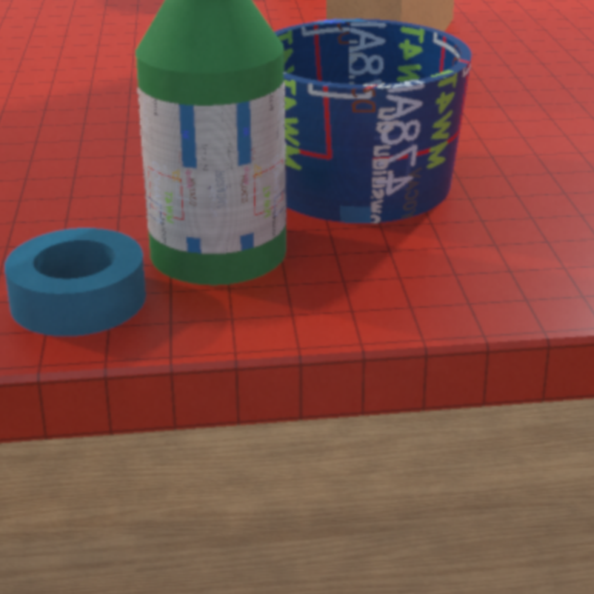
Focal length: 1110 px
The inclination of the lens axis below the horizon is 31 deg.
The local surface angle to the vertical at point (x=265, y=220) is 0 deg.
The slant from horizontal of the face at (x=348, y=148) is 85 deg.
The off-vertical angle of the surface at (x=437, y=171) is 6 deg.
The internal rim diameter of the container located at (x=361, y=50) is 9.4cm.
